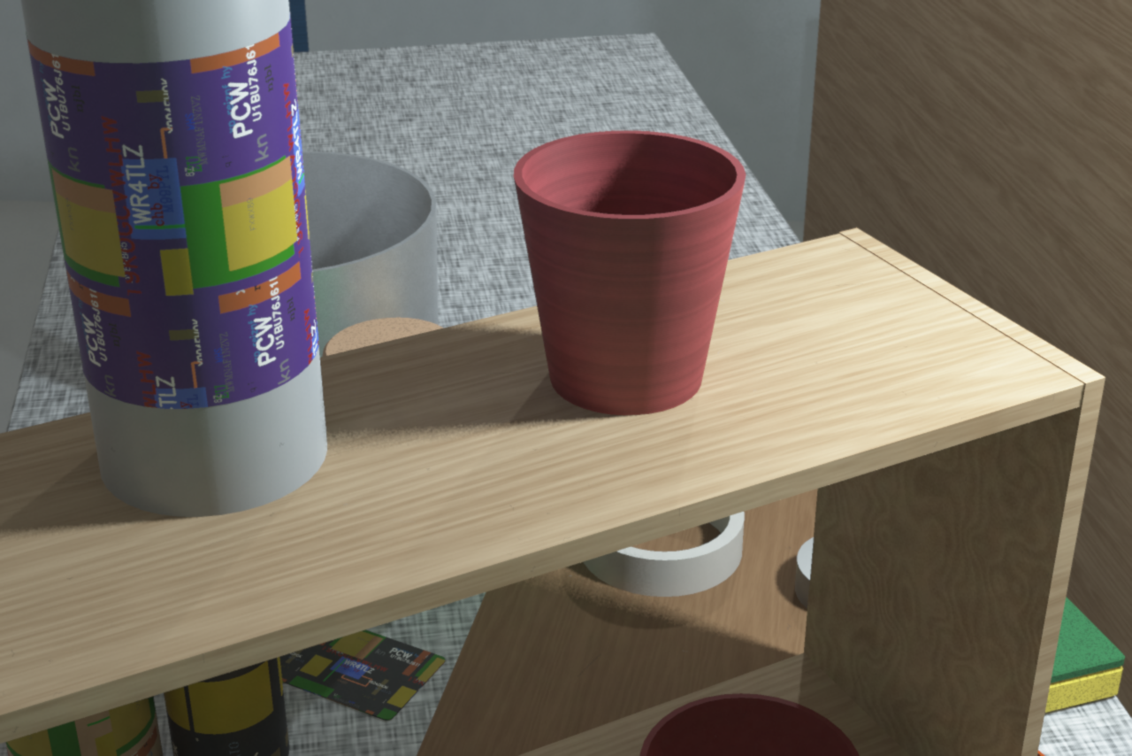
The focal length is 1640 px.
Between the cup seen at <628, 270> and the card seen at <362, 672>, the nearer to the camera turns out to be the cup.
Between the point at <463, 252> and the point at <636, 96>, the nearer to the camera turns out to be the point at <463, 252>.
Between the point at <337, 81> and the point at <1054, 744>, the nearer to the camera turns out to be the point at <1054, 744>.
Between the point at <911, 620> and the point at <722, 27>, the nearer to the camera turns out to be the point at <911, 620>.
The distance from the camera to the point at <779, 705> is 29.5 in.
